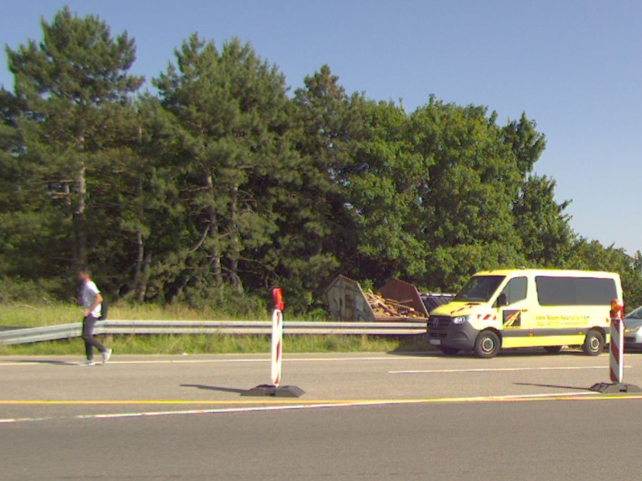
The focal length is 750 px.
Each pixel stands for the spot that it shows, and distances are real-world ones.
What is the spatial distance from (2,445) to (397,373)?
698cm

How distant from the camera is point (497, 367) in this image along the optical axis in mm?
14327

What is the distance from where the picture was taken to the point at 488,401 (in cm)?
991

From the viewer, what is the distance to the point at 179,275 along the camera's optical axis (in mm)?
33519

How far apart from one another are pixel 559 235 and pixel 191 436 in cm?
2617

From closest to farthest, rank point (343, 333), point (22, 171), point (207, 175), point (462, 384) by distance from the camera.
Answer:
point (462, 384) → point (343, 333) → point (207, 175) → point (22, 171)

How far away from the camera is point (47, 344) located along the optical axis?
18.3 metres

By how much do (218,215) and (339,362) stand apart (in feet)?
61.9

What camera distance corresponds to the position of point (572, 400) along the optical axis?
9.96 metres

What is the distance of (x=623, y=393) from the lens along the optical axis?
10747 mm

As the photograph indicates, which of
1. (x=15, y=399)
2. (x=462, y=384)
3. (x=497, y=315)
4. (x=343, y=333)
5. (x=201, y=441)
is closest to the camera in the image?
(x=201, y=441)

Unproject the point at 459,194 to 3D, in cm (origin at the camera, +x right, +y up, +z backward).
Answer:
(568, 189, -3067)

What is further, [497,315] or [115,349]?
[497,315]

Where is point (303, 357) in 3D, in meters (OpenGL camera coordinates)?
(-0.35, -2.42, -16.39)

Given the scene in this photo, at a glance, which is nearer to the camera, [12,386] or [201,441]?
[201,441]

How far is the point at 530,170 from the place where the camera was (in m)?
36.3

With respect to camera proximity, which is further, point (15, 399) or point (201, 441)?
point (15, 399)

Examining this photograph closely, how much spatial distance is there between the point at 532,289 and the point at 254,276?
1727 cm

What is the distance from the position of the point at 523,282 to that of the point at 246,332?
24.1 ft

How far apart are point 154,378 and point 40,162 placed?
22.3 metres

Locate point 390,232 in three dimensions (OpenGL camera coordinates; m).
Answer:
(2.72, 0.34, -29.28)

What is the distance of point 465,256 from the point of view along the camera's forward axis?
27.6 metres

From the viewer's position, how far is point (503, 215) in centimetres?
3159
